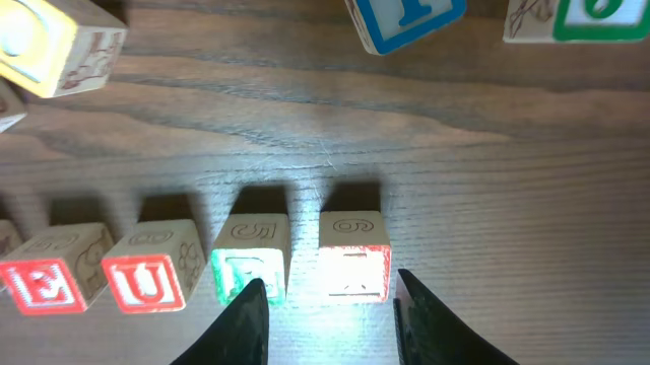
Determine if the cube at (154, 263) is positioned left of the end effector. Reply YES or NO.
YES
